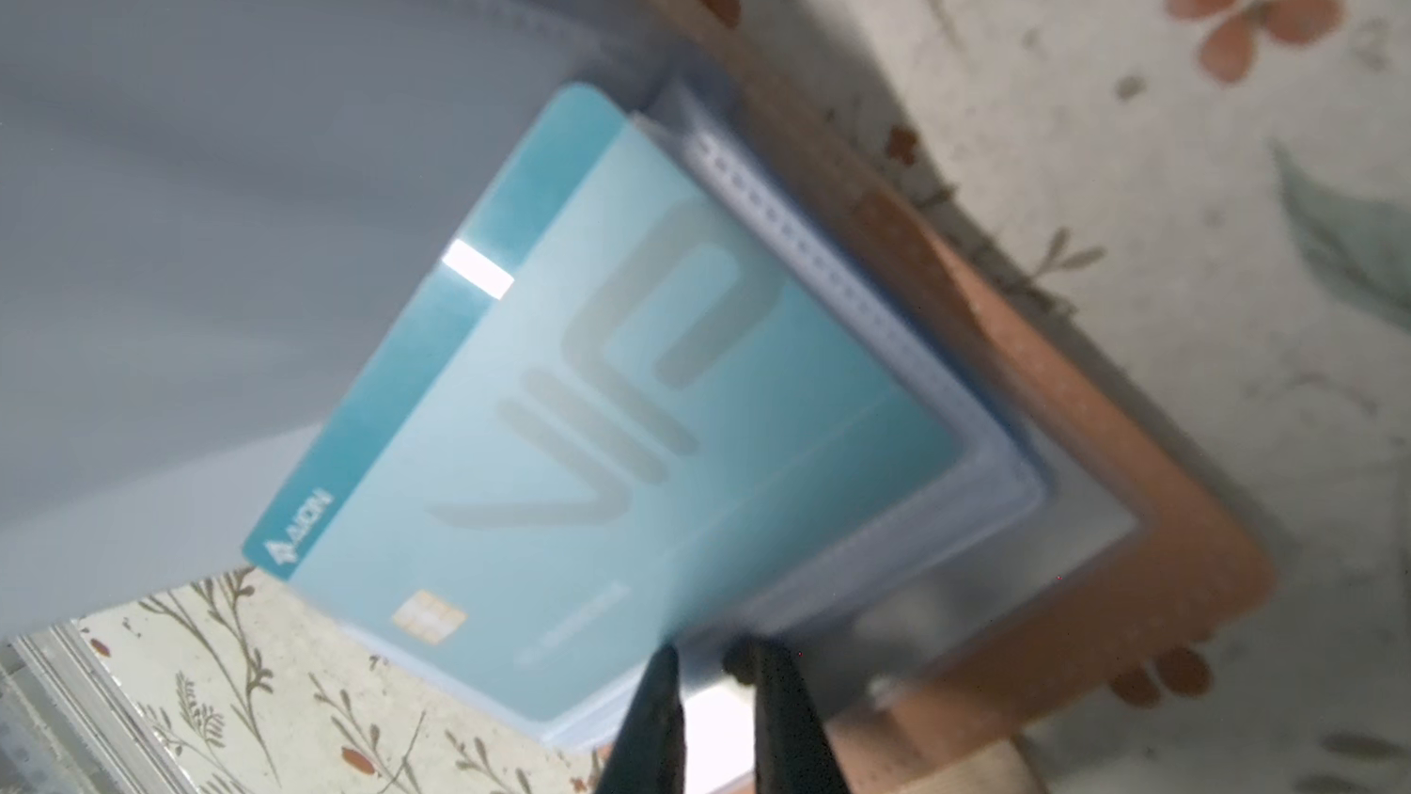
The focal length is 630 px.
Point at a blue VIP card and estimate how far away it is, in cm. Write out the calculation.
Position in the image: (613, 430)
Opposite edges: (404, 311), (776, 579)
Size in pixels = √((776 - 404)² + (579 - 311)²) = 458 px
Physical size ≈ 5.4 cm
Distance from the camera = focal length · physical size / size in pixels = 630 · 5.4 / 458 = 7.4 cm
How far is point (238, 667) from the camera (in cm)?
16.5
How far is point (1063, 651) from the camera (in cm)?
7.9
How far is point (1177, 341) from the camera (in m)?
0.067
